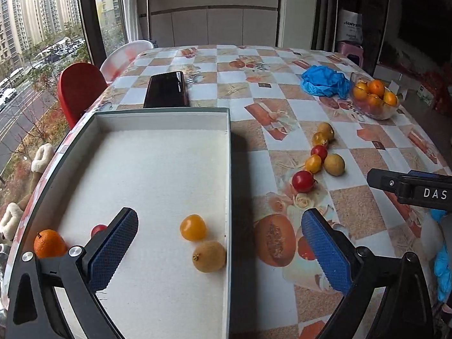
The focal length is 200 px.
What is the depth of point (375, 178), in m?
0.151
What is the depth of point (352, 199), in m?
0.191
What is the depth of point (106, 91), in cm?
37.7
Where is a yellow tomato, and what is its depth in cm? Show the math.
Position in the image: (192, 227)
Opposite edges: (180, 233), (206, 224)
Size in pixels = √((206 − 180)² + (233 − 224)²) = 28 px
Physical size ≈ 2.3 cm
Distance from the camera = focal length × physical size / size in pixels = 200 × 2.3 / 28 = 16.4 cm
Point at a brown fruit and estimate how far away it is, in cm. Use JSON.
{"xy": [209, 256], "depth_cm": 13.3}
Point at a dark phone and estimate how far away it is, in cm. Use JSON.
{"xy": [168, 89], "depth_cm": 35.9}
